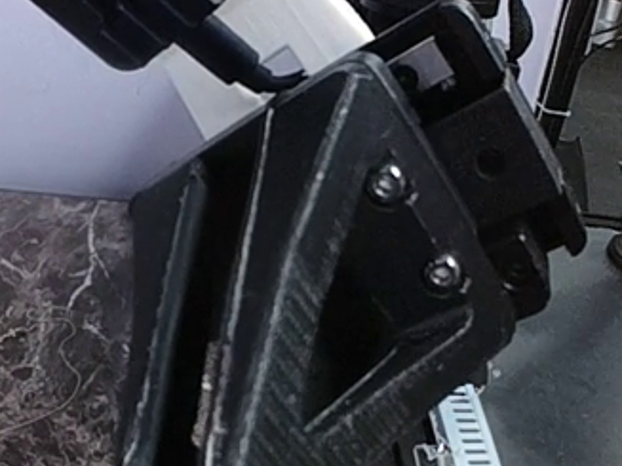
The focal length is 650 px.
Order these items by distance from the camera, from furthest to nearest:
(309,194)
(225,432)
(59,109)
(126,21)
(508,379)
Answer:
(59,109) → (508,379) → (126,21) → (309,194) → (225,432)

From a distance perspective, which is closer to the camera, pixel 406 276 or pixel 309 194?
pixel 309 194

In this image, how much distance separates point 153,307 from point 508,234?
2.95 inches

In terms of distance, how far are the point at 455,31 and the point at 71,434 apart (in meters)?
0.397

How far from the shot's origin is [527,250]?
13.5 cm

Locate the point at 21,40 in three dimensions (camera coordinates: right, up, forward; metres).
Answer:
(-0.333, 0.226, 0.686)

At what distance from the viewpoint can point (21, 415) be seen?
425 millimetres

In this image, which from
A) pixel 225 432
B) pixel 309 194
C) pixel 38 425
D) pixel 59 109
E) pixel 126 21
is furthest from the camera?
pixel 59 109

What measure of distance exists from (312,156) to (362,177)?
0.035 ft

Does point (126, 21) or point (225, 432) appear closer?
point (225, 432)

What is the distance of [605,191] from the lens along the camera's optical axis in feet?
10.139

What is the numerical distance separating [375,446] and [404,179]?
0.048 metres

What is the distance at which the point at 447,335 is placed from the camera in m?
0.122

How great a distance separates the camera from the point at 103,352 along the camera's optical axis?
501 millimetres

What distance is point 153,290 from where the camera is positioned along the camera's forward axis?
0.113m

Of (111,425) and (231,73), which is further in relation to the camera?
(111,425)

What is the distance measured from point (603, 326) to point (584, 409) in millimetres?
149

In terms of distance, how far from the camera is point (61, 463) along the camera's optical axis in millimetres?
400

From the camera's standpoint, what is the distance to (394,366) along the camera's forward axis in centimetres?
11.5

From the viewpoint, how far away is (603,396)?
21.62 inches

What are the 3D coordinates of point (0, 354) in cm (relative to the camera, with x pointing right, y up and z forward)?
(-24.5, -9.9, 47.3)

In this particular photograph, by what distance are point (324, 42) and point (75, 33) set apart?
0.057 metres

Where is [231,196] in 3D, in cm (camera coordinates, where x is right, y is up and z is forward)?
(-1.6, 0.7, 13.1)
